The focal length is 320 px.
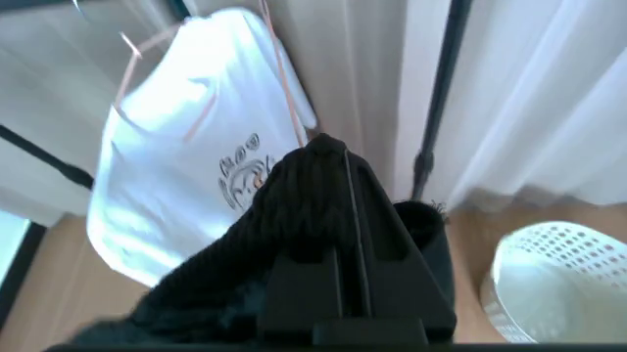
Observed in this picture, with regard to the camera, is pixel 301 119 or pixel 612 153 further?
pixel 612 153

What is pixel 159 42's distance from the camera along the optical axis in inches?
16.02

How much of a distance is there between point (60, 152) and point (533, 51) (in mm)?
1264

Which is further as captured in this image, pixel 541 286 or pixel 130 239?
pixel 541 286

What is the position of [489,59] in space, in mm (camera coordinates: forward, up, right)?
(615, 229, 337)

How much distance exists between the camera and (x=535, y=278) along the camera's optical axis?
115.3cm

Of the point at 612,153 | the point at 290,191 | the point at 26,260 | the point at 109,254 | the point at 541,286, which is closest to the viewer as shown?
the point at 290,191

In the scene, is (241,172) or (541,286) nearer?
(241,172)

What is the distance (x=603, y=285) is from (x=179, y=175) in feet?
4.109

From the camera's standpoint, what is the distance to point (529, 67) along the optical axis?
0.598 metres

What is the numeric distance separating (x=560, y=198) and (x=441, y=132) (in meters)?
0.691

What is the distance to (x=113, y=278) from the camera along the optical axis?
145.8cm

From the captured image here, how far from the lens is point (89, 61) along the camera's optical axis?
0.609m

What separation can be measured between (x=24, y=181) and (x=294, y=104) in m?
1.158

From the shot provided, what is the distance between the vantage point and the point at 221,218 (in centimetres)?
57.1

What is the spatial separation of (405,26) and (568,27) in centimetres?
29.0

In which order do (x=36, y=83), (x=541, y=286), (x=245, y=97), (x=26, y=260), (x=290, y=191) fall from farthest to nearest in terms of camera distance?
1. (x=26, y=260)
2. (x=541, y=286)
3. (x=36, y=83)
4. (x=245, y=97)
5. (x=290, y=191)

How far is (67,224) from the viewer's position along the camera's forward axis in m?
1.656

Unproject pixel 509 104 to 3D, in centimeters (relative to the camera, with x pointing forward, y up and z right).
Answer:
(69.2, 16.0, 42.4)

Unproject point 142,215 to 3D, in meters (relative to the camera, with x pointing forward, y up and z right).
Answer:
(0.418, -0.050, -0.226)

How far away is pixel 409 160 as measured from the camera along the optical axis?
95.3cm

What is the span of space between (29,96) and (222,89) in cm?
60.3

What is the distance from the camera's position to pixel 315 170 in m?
0.098
